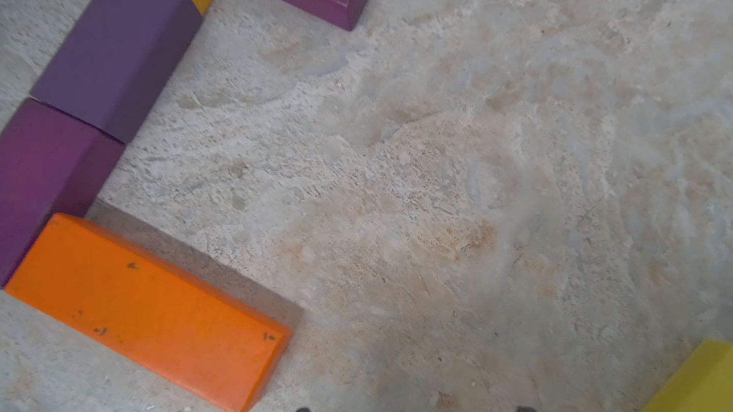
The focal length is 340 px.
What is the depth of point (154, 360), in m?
0.12
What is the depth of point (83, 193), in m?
0.13
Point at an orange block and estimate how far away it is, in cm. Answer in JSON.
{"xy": [84, 277], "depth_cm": 12.0}
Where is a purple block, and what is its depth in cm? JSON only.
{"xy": [111, 66], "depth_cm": 13.2}
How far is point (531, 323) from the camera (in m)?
0.14
